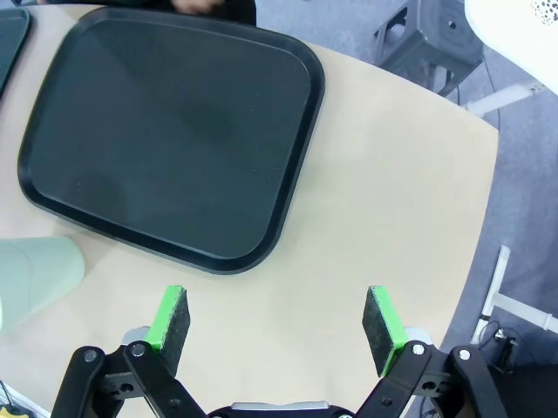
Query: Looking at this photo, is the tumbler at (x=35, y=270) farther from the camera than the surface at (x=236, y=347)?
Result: no
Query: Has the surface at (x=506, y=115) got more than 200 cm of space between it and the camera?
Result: no
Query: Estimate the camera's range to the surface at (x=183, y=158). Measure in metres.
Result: 0.32
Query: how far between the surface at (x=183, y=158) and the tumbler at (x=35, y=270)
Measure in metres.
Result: 0.19
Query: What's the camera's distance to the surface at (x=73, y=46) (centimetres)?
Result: 31
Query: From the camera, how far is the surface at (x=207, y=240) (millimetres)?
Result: 325
